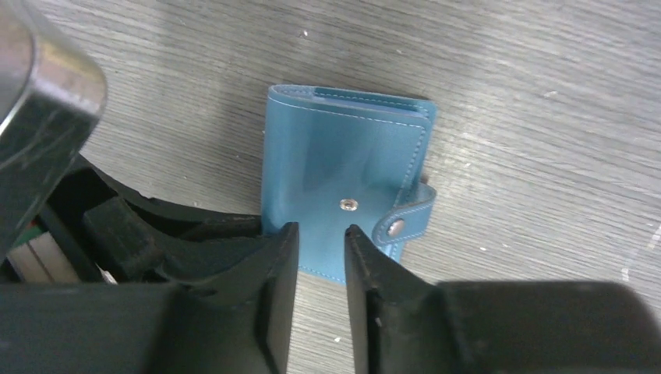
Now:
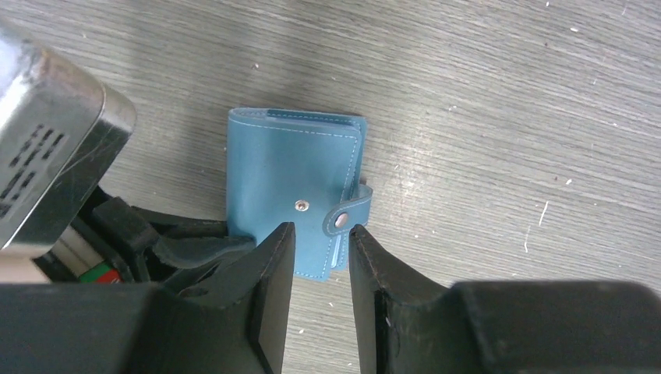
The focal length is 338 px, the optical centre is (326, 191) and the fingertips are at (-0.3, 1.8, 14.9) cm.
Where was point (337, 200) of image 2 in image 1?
[392, 202]
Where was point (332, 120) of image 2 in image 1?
[393, 103]
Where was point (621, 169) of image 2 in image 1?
out of view
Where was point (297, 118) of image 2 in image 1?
[350, 100]
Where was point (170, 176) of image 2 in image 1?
[202, 160]
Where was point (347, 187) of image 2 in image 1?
[405, 187]
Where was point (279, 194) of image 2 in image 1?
[323, 190]
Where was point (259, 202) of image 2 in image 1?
[299, 198]
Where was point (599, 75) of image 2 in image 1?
out of view
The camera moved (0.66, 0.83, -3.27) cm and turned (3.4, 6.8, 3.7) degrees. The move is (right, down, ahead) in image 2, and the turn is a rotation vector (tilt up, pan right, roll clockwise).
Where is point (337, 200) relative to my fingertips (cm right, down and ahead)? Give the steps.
Match in image 1: (392, 202)
Lens distortion: small
Corrected for the turn = (392, 202) rotated by (-3.4, -6.8, -3.7) degrees = (352, 219)
Disparity in y = 219 - 200 = 19 px
Pixels from centre = 219 - 191 = 28 px
Depth = (focal length × move down - pixels from centre × move ahead) / disparity = (338 × 0.83 - 28 × (-3.27)) / 19 = (280.54 - (-91.56)) / 19 = 372.1 / 19 = 19.6 cm
Right of the camera = (x - centre x) × depth / focal length = (337 - 326) × 19.6 / 338 = 0.6 cm
Down from the camera = (y - centre y) × depth / focal length = (200 - 191) × 19.6 / 338 = 0.5 cm
Offset = (right, down, depth) - fingertips = (0.6, 0.5, 19.6) - (-0.3, 1.8, 14.9) = (0.9, -1.3, 4.7) cm
Between the fingers? no
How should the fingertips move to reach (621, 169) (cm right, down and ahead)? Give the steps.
Match in image 1: out of view, so can't triangulate
Depth ≈ 21.3 cm
Right of the camera ≈ 18.9 cm
Down from the camera ≈ -1.4 cm
Offset = (right, down, depth) - fingertips = (18.9, -1.4, 21.3) - (-0.3, 1.8, 14.9) = (19.2, -3.2, 6.4) cm
Between the fingers? no
